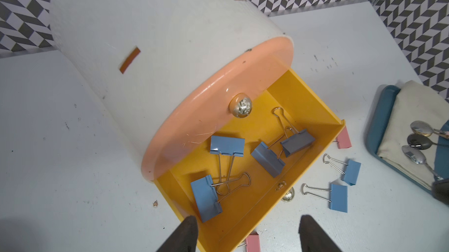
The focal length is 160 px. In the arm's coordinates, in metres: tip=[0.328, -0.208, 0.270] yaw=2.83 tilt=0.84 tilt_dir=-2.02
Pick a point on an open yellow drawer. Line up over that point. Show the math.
Open yellow drawer: pixel (309, 111)
Going straight down, the gripper lands at: (225, 203)
Offset right in the picture ≈ 0.122 m
Offset up in the picture ≈ 0.122 m
Picture right, in the arm's axes = (cos(yaw), sin(yaw)) = (cos(2.83), sin(2.83)) = (-0.952, 0.307)
Picture up, in the arm's axes = (-sin(yaw), cos(yaw)) = (-0.307, -0.952)
Move = offset right × picture right + offset up × picture up = 0.122 × (-0.952, 0.307) + 0.122 × (-0.307, -0.952) = (-0.154, -0.079) m
Goal = tip + move = (0.328, -0.208) + (-0.154, -0.079) = (0.174, -0.287) m
Length of the move = √((-0.154)² + (-0.079)²) = 0.173 m
Lined up before the move (within 0.02 m)? 0.173 ≥ 0.02, so no
